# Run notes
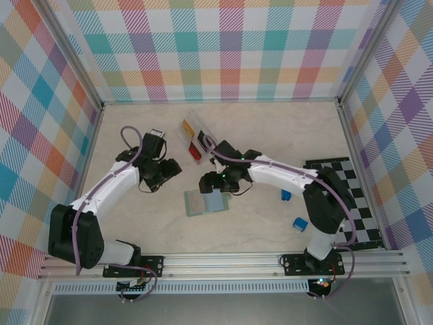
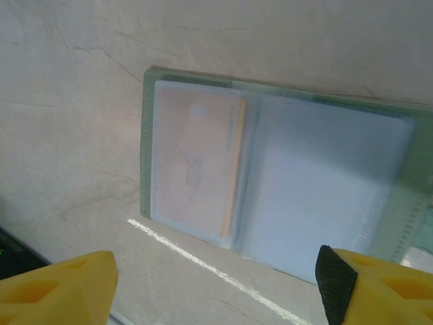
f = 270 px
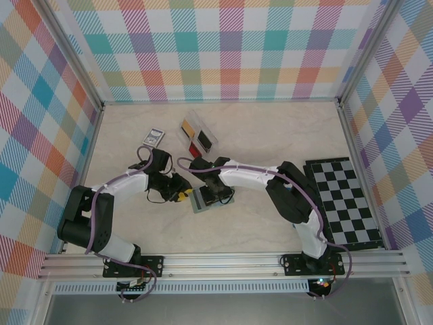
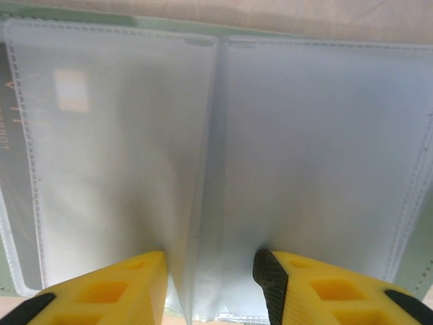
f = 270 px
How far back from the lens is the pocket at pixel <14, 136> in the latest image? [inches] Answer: Somewhere near 3.2 inches.
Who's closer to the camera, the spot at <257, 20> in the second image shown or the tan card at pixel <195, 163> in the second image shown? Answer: I'd say the spot at <257, 20> in the second image shown.
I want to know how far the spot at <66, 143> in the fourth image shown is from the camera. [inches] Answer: Around 3.1 inches.
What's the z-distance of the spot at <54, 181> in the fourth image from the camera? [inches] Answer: That's 3.3 inches.
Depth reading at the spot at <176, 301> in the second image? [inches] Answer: That's 8.5 inches.
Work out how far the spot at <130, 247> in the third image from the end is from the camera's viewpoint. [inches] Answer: It's about 8.8 inches away.
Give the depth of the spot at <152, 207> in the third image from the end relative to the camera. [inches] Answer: Approximately 7.7 inches.
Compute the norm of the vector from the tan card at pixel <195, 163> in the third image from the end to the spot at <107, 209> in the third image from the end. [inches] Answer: Looks like 4.1 inches.
